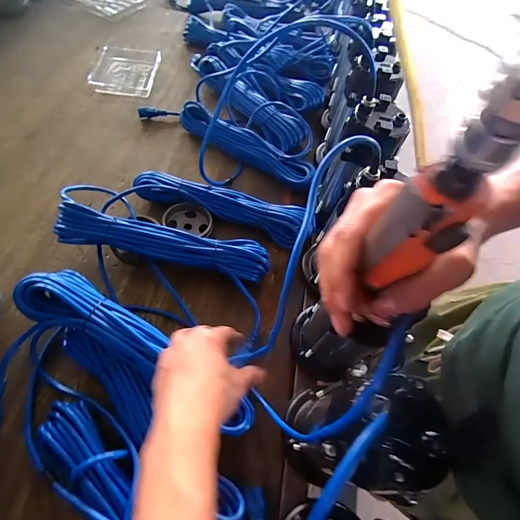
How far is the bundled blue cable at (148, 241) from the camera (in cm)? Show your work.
Edge pixels: (56, 219), (269, 264)
Physical span: about 35.3 cm
Span in the image = sqrt((269 - 56)^2 + (264 - 219)^2) = 218 px
Focal length: about 320 px
Depth = focal length * physical span / span in the image = 320 * 35.3 / 218 = 51.8 cm
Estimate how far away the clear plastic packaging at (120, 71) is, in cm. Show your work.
Edge pixels: (90, 71), (155, 77)
Physical span: about 16.8 cm
Span in the image = sqrt((155 - 90)^2 + (77 - 71)^2) = 65 px
Depth = focal length * physical span / span in the image = 320 * 16.8 / 65 = 82.7 cm
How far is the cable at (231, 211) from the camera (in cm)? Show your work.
Edge pixels: (133, 184), (301, 226)
Physical span: about 32.7 cm
Span in the image = sqrt((301 - 133)^2 + (226 - 184)^2) = 173 px
Depth = focal length * physical span / span in the image = 320 * 32.7 / 173 = 60.5 cm
